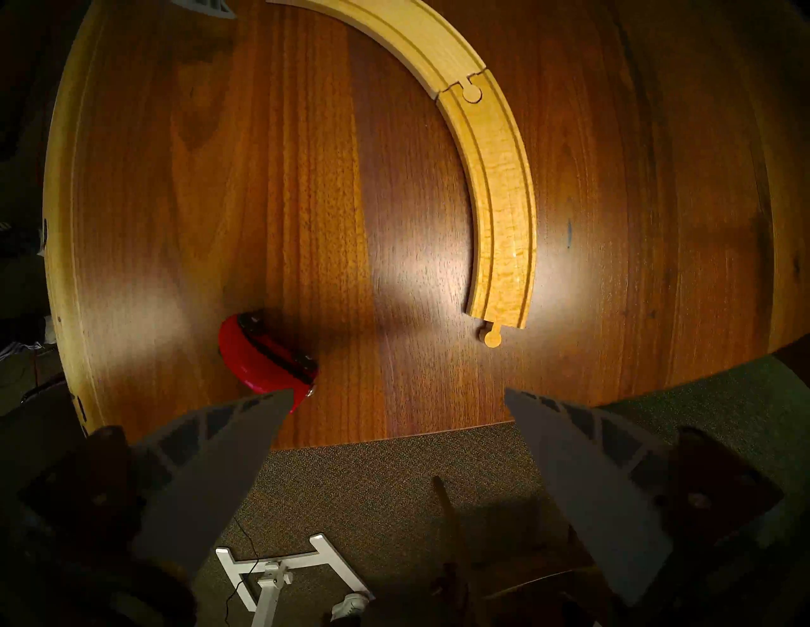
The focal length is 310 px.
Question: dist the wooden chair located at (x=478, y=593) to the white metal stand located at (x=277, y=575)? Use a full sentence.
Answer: From the wooden chair located at (x=478, y=593) to the white metal stand located at (x=277, y=575) it is 84.7 cm.

